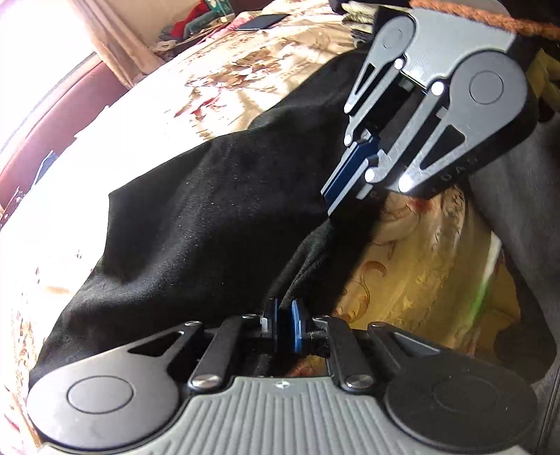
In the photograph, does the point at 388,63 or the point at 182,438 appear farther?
the point at 388,63

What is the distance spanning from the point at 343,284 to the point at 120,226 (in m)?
0.219

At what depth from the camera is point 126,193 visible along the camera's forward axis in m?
0.239

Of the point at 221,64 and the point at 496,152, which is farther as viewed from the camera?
the point at 221,64

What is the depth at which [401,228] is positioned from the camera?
0.671 feet

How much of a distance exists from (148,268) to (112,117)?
888mm

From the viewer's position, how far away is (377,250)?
0.654 feet

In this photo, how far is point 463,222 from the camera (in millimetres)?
205

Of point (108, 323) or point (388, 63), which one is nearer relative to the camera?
point (388, 63)

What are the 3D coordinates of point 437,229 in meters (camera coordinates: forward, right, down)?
(0.202, 0.138, -0.012)

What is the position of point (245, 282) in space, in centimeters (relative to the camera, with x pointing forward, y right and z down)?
(18.4, -2.6, 2.8)

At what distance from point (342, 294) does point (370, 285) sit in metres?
0.024

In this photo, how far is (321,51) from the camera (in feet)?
1.415

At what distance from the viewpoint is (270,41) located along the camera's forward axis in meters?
0.568

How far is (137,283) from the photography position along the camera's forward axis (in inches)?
7.83

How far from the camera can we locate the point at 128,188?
0.790 ft

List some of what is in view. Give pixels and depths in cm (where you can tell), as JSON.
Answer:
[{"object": "person", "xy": [517, 210]}, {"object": "floral beige bedspread", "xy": [245, 70], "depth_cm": 47.9}]

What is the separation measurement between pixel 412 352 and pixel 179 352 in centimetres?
7.7
